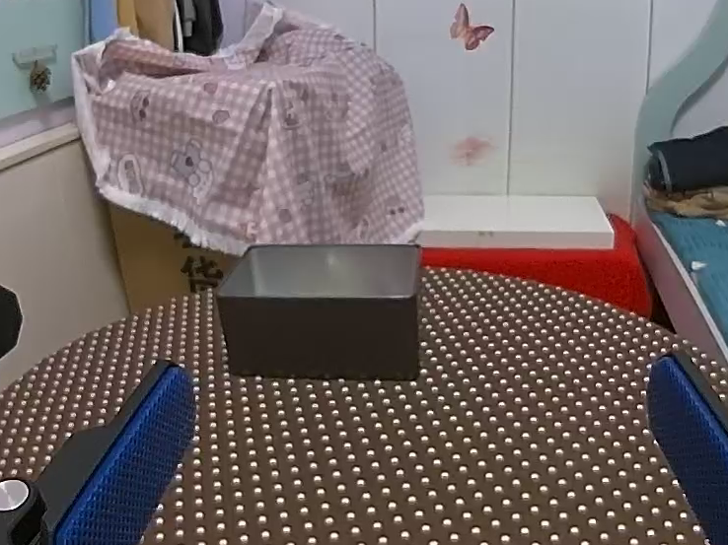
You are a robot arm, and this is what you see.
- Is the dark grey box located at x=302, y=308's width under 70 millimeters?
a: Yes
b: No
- b
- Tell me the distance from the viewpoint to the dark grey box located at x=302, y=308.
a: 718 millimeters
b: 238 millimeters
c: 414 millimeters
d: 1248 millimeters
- c
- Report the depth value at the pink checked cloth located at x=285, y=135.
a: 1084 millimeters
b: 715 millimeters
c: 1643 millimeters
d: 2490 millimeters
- a
